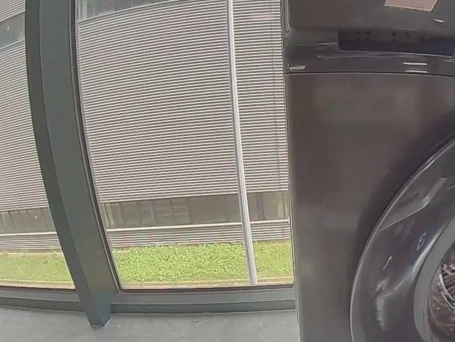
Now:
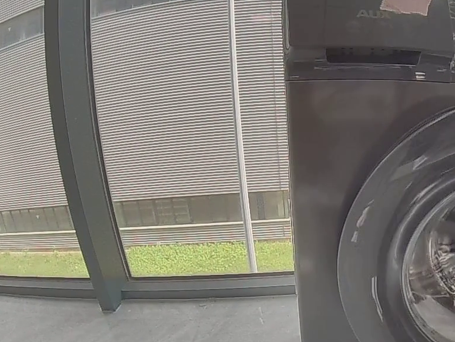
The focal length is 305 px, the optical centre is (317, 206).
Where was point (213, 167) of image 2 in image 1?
[210, 167]
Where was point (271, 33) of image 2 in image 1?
[271, 30]
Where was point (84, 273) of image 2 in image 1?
[71, 283]
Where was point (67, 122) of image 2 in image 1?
[50, 125]
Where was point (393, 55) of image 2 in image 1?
[421, 42]
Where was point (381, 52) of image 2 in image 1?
[407, 37]
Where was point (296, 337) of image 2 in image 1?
out of view
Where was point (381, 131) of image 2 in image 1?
[406, 138]
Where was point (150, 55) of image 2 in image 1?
[139, 52]
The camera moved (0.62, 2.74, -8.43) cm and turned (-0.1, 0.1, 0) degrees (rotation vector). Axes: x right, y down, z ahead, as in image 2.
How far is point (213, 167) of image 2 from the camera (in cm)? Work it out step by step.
In image 1: (210, 167)
Lens distortion: small
Without the rotation = (210, 167) rotated by (0.1, -0.1, 0) degrees = (209, 166)
Parallax in x = 209 - 213 = -4 px, too small to triangulate
Depth by eye ≈ 104.4 cm
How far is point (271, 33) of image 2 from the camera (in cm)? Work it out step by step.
In image 1: (271, 30)
Lens distortion: too large to triangulate
Depth by eye ≈ 91.0 cm
